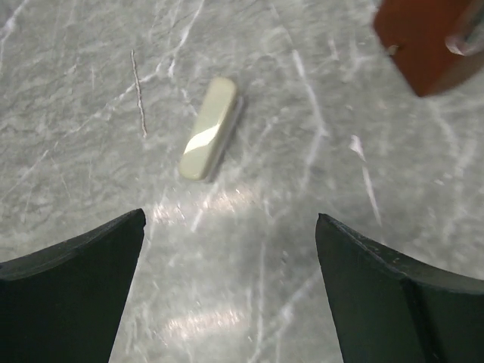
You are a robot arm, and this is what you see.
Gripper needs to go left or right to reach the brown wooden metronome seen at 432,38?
right
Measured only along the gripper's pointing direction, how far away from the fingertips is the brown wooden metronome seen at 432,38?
17.9 centimeters
